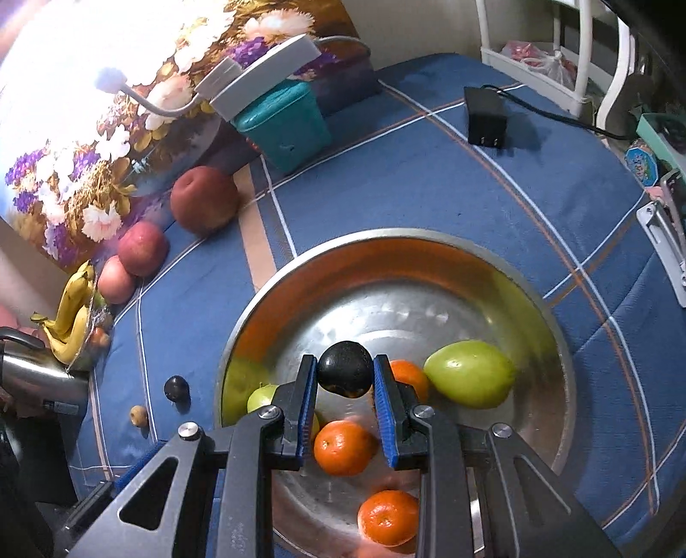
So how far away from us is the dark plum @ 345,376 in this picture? That's 0.11 m.
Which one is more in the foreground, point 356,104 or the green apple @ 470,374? The green apple @ 470,374, I think.
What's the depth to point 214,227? Its depth is about 0.25 m.
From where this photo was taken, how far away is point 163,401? Around 0.22 m.
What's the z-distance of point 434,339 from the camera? It's roughly 0.17 m from the lens.
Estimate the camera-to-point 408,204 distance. 0.21 m or so.
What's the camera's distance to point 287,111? Point 287,111 sits about 0.20 m away.
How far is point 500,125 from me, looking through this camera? Looks like 0.17 m.
